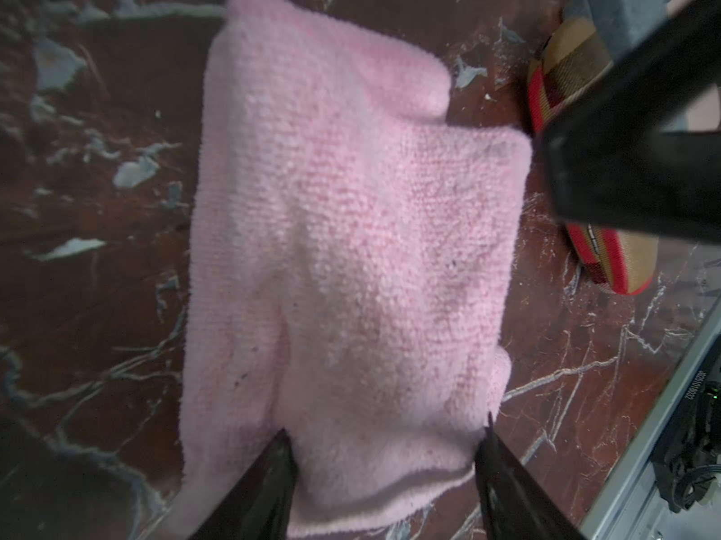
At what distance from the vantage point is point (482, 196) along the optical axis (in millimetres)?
83

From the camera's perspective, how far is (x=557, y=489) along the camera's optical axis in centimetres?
20.5

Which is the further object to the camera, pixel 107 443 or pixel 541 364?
pixel 541 364

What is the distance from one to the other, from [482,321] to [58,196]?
12.9 cm

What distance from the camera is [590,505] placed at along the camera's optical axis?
8.78 inches

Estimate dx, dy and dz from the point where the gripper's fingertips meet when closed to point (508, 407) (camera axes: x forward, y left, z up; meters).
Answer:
(0.086, -0.084, -0.030)

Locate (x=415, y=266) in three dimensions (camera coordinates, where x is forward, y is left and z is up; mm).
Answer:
(80, -15, 1)

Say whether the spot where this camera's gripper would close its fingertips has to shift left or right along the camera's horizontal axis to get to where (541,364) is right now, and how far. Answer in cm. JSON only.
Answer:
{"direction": "right", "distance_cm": 11.3}

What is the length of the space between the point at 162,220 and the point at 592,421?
29.9cm

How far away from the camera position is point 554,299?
0.197 m

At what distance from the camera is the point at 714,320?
1.056ft

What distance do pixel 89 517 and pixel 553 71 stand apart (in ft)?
0.844

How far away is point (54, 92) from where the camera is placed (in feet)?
0.314

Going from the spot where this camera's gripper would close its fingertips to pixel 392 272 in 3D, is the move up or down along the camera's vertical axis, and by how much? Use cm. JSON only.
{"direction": "up", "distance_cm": 4.9}

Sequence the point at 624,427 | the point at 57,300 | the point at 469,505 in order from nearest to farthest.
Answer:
the point at 57,300 → the point at 469,505 → the point at 624,427

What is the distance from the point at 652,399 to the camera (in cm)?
26.4

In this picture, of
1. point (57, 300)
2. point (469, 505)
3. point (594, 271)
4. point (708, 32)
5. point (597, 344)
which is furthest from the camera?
point (597, 344)

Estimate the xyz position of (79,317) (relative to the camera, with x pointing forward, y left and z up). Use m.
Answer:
(0.100, 0.085, -0.014)

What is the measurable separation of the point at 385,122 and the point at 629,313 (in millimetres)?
283

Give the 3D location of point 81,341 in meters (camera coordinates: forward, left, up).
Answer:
(0.100, 0.085, -0.021)

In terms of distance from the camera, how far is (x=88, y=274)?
0.100 metres

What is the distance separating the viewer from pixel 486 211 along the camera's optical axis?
0.084 m

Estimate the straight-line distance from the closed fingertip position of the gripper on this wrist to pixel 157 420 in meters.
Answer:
0.077

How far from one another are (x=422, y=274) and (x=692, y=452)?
39.0 centimetres

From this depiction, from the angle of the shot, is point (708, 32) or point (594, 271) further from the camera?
point (594, 271)

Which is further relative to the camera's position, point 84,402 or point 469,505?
point 469,505
